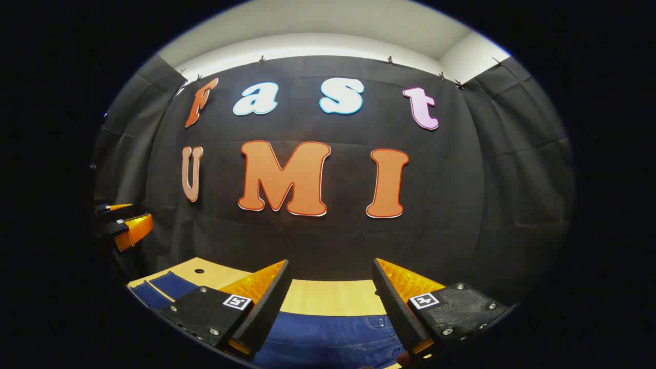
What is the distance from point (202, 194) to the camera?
0.643 m

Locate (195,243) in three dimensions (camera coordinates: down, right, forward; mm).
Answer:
(336, -727, 630)

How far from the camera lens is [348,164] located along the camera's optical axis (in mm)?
674

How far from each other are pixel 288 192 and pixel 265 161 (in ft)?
0.614

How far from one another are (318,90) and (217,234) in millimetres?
956

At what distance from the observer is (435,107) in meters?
0.703

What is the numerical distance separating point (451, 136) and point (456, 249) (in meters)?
0.731

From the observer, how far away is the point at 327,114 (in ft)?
2.242

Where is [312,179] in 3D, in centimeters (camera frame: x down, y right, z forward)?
(-4.4, -6.9, 66.9)

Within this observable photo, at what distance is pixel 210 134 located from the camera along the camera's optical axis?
63.1cm

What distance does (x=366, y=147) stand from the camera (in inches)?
26.68

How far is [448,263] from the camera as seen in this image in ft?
2.237

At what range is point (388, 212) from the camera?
67.9 cm

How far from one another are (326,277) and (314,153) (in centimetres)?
65.6
